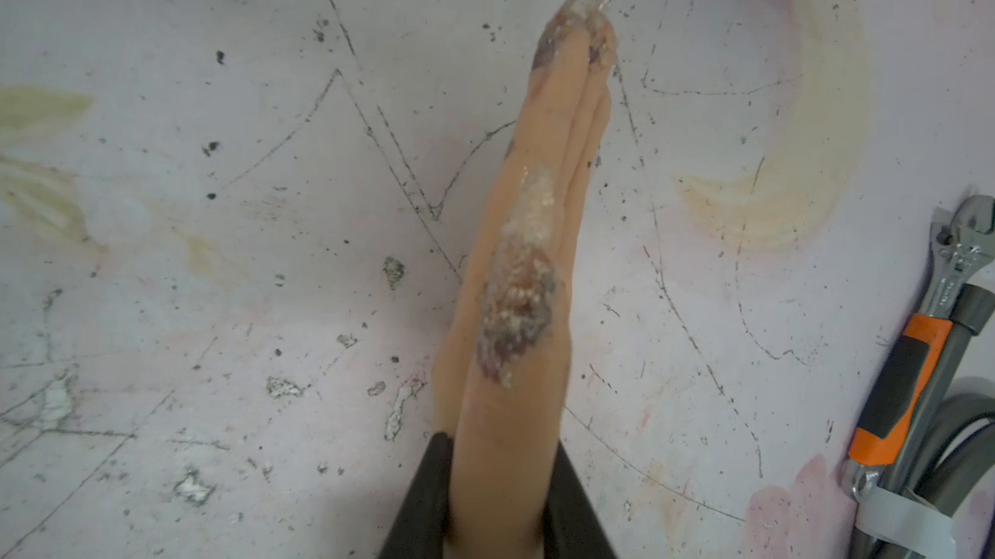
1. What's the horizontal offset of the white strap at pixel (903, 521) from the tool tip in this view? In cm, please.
right by 25 cm
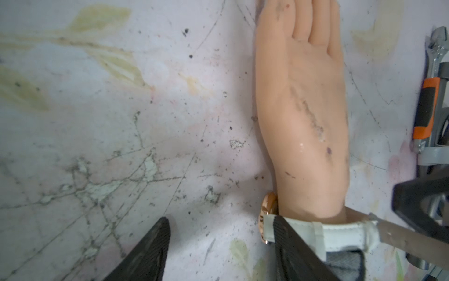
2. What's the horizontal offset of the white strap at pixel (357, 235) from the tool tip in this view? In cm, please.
right by 9 cm
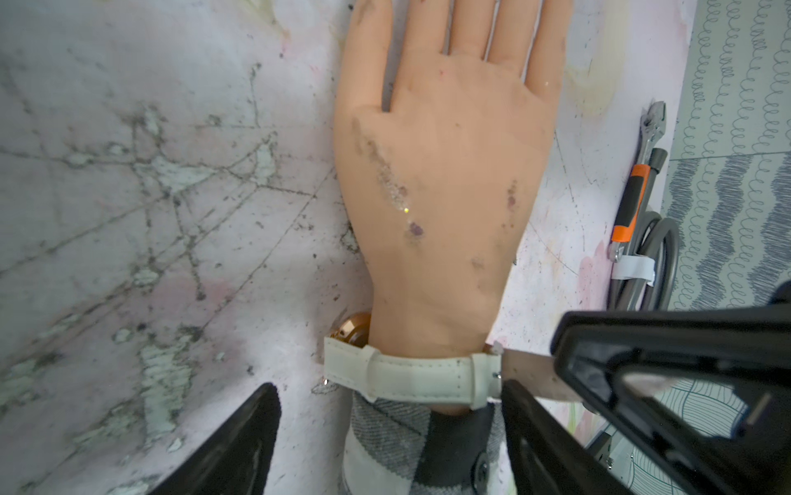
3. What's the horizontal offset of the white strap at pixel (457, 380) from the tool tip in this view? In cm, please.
right by 2 cm
